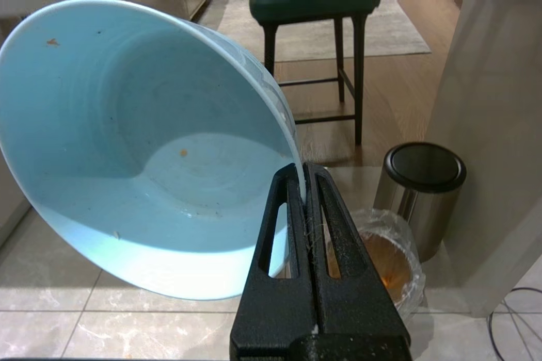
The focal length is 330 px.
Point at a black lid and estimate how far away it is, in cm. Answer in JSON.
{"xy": [423, 165], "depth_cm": 87.5}
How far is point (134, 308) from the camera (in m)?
0.976
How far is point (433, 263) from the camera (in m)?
1.021
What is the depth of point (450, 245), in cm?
101.5
